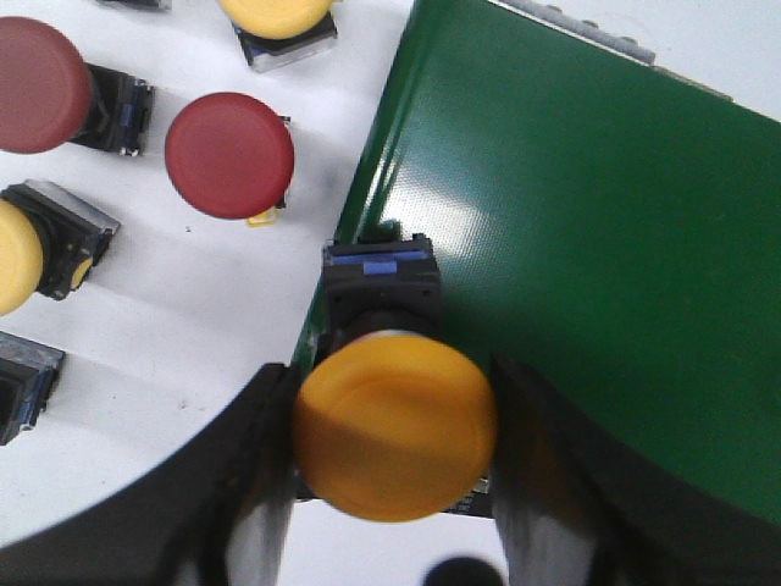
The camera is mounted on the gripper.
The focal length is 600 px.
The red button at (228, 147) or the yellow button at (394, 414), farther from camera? The red button.
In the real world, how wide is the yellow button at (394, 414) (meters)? 0.039 m.
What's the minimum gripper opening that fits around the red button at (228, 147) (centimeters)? 3.8 cm.
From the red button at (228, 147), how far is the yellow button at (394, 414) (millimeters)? 107 mm.
